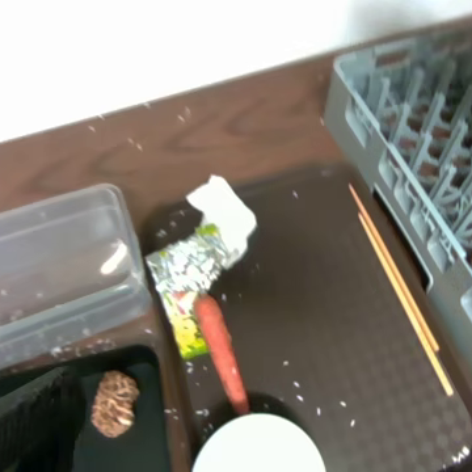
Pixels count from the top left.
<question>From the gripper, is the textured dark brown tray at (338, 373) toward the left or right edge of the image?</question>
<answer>Right.</answer>
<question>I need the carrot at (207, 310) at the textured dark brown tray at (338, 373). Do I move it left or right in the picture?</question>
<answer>Right.</answer>
